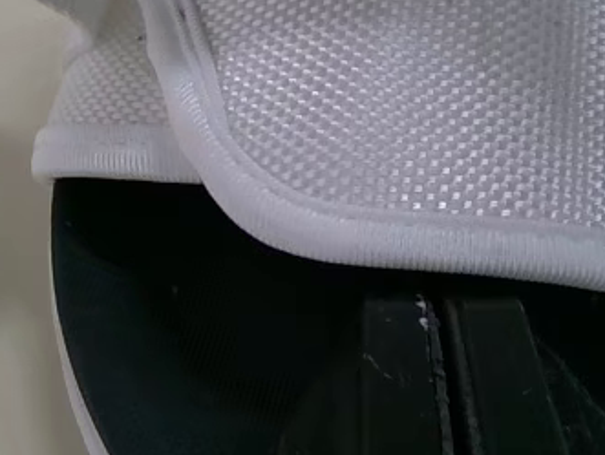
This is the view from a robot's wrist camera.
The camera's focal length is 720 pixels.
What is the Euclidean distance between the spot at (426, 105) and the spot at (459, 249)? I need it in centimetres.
Looks like 1.9 centimetres.
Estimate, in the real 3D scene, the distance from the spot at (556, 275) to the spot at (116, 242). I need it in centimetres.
Just about 6.6 centimetres.
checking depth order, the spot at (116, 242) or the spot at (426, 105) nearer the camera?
The spot at (426, 105) is the nearer one.
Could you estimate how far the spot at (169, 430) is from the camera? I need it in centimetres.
I'd estimate 10.0 centimetres.
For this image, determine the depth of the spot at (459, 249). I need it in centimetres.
Depth: 8.1 centimetres.
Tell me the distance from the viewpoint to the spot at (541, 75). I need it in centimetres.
Estimated at 8.9 centimetres.
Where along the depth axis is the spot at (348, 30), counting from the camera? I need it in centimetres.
The depth is 9.2 centimetres.
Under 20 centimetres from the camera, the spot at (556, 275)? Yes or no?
yes
